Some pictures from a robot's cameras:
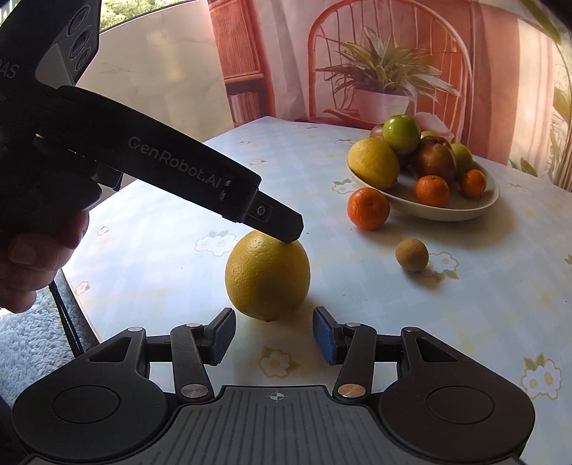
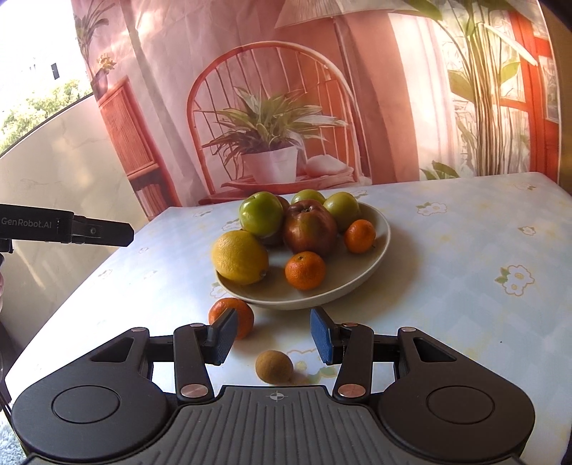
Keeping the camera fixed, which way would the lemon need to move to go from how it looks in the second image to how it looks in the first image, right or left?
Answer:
Right.
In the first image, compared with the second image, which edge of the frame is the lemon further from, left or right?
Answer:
Left.
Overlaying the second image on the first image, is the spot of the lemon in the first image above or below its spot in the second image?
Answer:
Above.
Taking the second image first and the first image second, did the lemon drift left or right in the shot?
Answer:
Right.
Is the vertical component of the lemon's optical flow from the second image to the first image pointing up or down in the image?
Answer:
Up.
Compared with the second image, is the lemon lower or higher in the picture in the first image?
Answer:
Higher.
